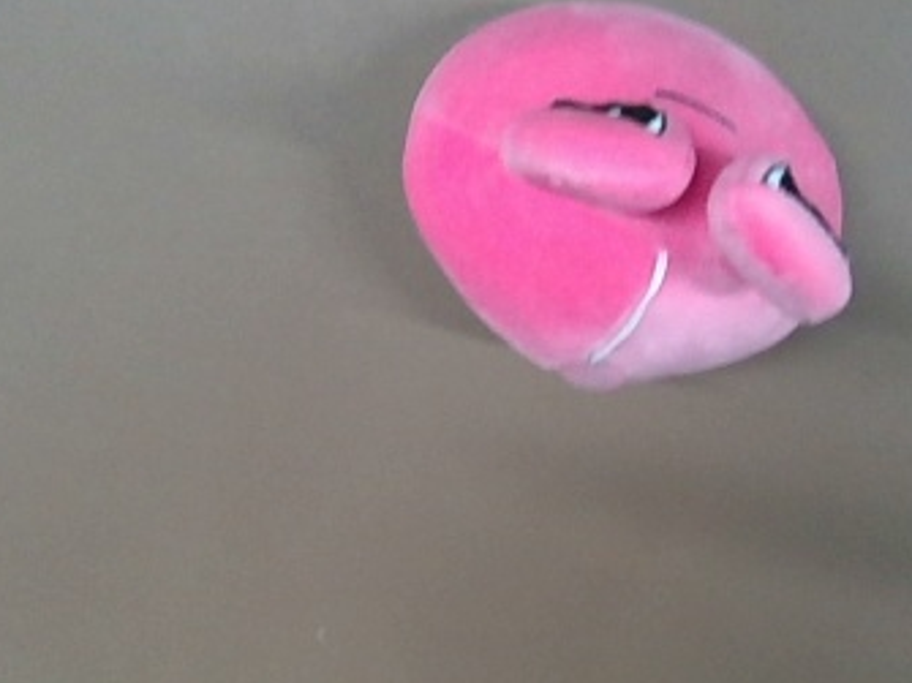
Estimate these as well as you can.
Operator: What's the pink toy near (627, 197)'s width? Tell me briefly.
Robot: Somewhere near 171 millimeters.
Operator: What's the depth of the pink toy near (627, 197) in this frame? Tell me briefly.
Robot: 328 millimeters from the camera.
